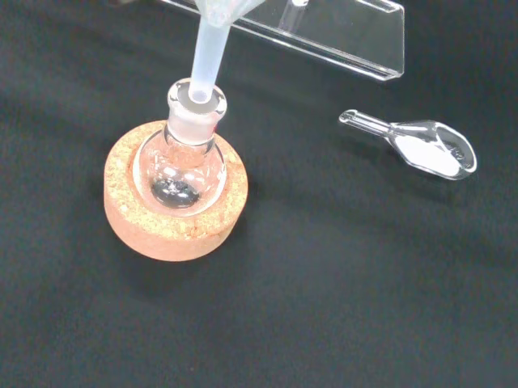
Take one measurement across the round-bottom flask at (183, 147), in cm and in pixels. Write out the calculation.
Real size ≈ 4.2 cm
Edges: (148, 138), (223, 159)
Size in pixels = √((223 − 148)² + (159 − 138)²) = 78 px
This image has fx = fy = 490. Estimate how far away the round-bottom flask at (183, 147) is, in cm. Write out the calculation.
Distance from the camera = focal length × real size / size in pixels = 490 × 4.2 / 78 = 26.4 cm
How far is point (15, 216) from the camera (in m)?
0.266
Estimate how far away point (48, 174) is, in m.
0.283
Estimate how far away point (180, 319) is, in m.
0.263
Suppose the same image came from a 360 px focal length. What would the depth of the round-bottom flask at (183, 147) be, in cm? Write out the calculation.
Distance from the camera = focal length × real size / size in pixels = 360 × 4.2 / 78 = 19.4 cm
